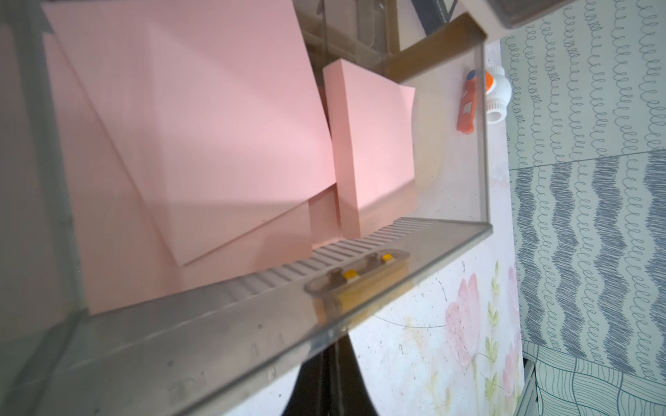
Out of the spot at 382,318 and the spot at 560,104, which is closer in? The spot at 382,318
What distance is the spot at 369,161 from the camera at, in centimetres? 12.7 centimeters
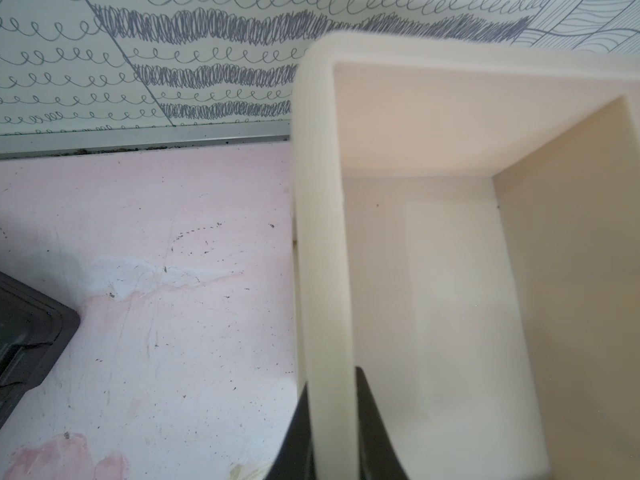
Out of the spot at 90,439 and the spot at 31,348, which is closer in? The spot at 31,348
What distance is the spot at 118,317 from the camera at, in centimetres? 30.5 centimeters
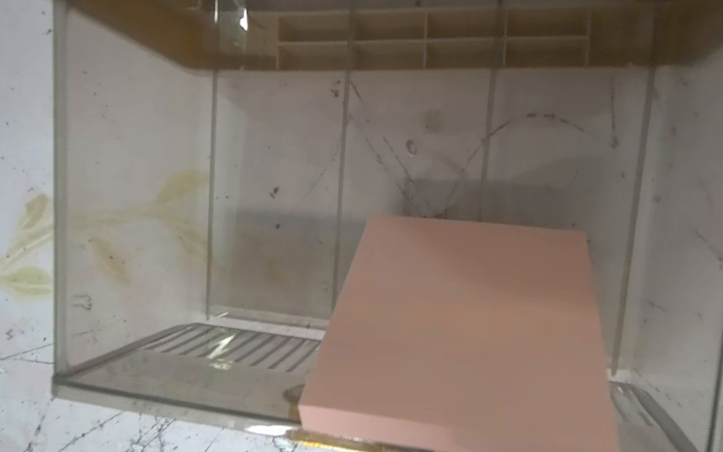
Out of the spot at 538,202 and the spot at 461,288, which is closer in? The spot at 461,288
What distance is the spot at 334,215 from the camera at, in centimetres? 20.0 centimeters
